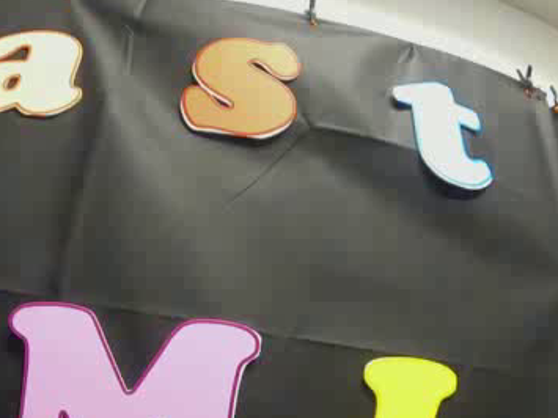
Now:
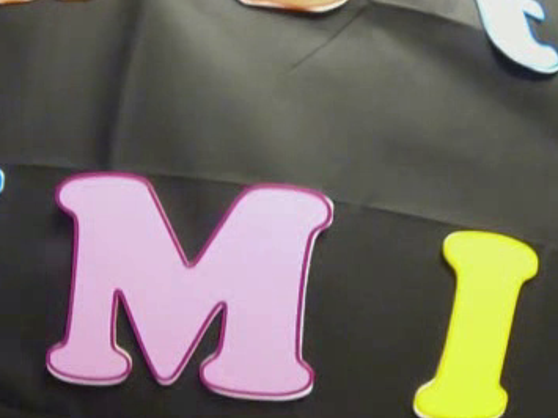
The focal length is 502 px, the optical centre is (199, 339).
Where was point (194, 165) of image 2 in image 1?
[135, 297]
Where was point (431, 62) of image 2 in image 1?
[364, 186]
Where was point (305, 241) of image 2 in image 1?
[235, 372]
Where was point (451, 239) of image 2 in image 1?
[373, 365]
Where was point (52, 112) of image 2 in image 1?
[10, 232]
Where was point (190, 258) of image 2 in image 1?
[129, 385]
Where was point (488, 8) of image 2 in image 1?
[424, 125]
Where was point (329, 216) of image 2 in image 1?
[257, 348]
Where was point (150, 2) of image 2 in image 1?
[106, 123]
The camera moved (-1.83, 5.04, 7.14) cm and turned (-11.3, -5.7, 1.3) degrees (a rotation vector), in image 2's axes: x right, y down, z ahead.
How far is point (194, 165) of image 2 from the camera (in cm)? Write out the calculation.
Same point in image 1: (135, 297)
Lens distortion: too large to triangulate
Depth ~ 64.7 cm
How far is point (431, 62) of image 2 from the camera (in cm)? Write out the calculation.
Same point in image 1: (364, 186)
Lens distortion: too large to triangulate
Depth ~ 62.3 cm
